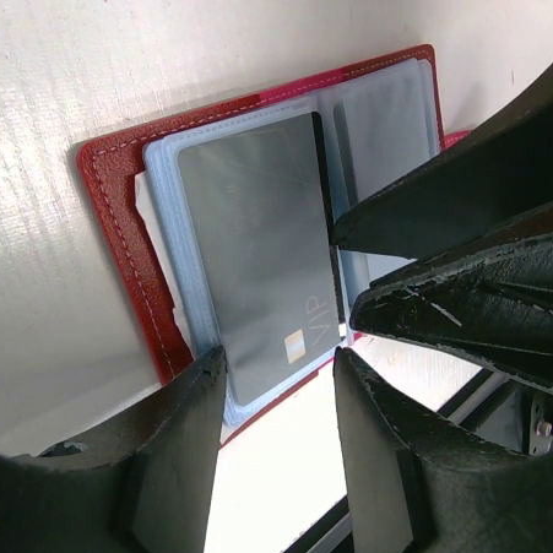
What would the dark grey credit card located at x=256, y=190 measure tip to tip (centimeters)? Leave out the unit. 8
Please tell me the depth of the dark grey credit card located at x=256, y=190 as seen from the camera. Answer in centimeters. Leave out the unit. 15
